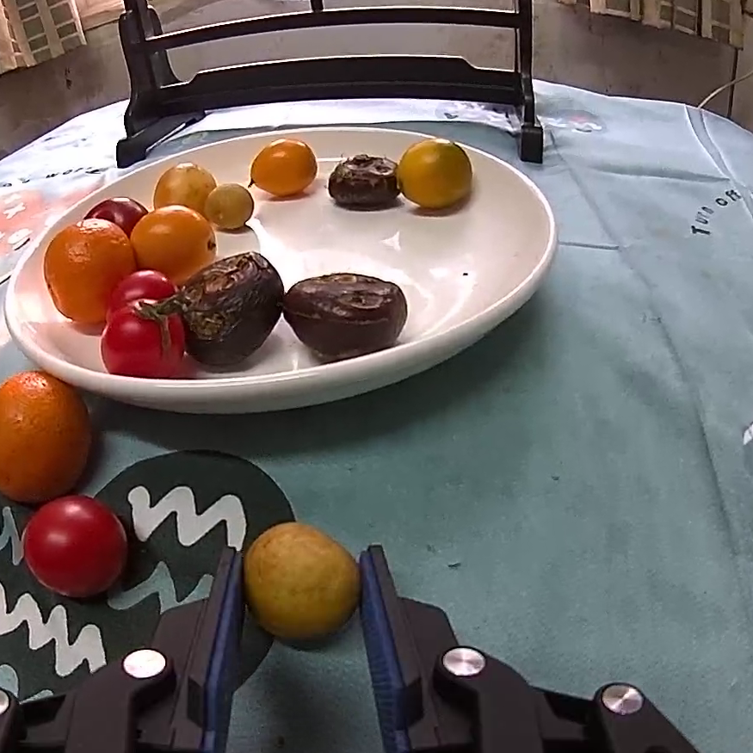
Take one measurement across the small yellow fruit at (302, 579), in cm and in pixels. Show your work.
Real span ≈ 2.8 cm
Opposite edges: (302, 523), (302, 642)
Span in pixels = 642 - 523 = 119 px
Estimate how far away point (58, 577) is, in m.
0.132
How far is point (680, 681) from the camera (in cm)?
10.2
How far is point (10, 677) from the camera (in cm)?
13.0
